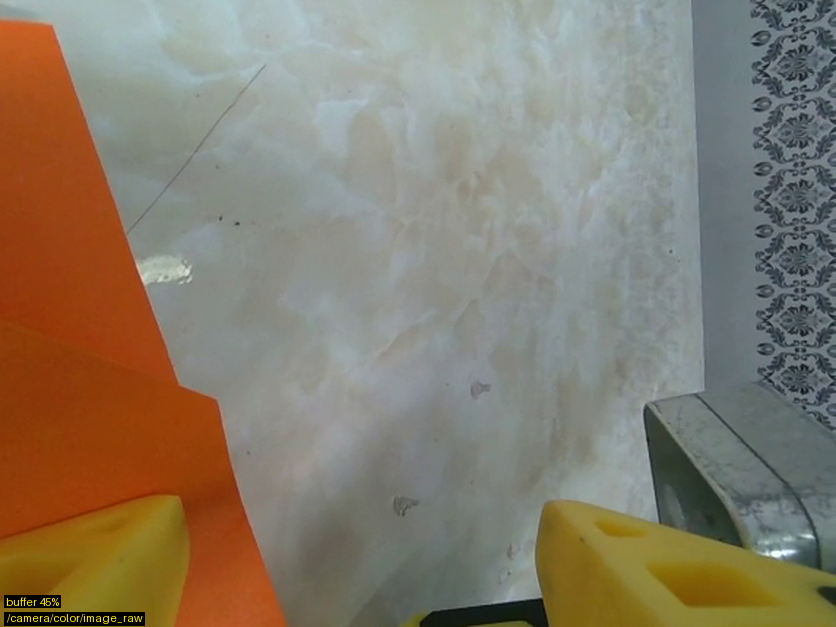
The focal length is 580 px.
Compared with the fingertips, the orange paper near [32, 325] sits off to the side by 2 in to the left.
